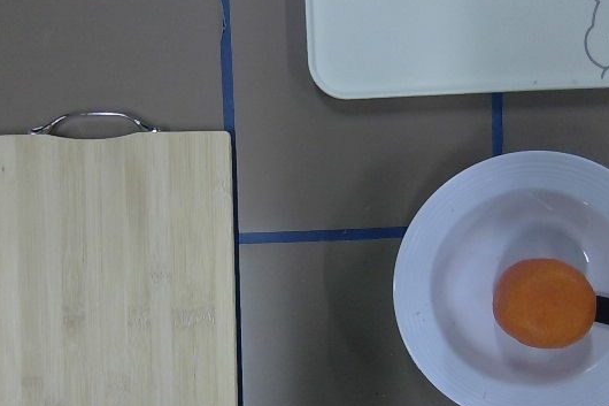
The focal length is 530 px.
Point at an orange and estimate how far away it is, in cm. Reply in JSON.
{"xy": [544, 297], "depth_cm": 41.5}
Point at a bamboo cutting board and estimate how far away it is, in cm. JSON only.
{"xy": [97, 242], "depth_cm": 47.1}
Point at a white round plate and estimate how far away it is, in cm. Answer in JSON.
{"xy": [515, 207], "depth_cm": 46.5}
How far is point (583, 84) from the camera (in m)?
0.48
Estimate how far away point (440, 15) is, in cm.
47.6
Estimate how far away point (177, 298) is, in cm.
47.5
